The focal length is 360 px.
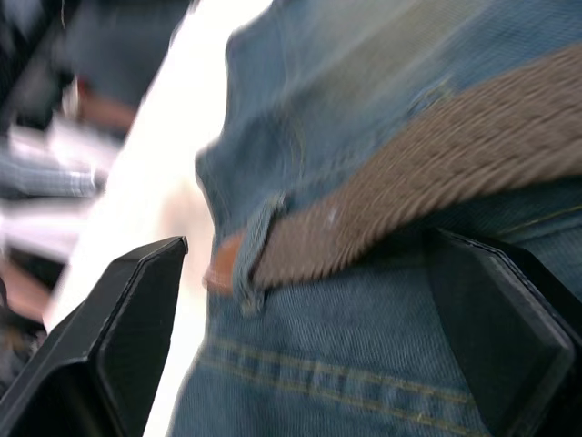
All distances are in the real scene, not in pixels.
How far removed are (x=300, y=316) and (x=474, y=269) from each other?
0.059 m

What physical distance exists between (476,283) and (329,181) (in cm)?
7.1

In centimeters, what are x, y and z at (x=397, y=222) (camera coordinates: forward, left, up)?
(8.6, -2.6, -0.2)

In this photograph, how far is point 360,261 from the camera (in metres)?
0.104

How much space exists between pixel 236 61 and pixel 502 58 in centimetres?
22.9

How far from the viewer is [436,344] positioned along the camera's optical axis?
86 mm

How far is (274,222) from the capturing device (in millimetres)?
142

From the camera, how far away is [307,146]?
0.165 m

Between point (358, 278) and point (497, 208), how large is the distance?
1.63 inches

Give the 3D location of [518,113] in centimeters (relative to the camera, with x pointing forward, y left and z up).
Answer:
(7.4, -4.8, 2.1)

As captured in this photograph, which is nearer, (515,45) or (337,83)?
(515,45)

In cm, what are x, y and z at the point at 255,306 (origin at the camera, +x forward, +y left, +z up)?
(13.0, 1.3, -3.3)

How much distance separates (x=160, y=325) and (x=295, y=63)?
0.573 feet

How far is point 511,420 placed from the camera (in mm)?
62

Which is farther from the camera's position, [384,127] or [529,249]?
[384,127]

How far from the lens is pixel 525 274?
6.4 centimetres

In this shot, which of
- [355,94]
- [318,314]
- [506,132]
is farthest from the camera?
[355,94]

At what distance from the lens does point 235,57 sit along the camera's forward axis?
29.2cm

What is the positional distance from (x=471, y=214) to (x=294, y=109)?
12.0cm

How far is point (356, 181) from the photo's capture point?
0.107m

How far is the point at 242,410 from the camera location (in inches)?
4.50

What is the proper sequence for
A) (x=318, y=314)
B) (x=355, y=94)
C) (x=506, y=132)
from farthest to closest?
(x=355, y=94), (x=318, y=314), (x=506, y=132)

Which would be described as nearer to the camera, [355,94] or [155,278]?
[155,278]
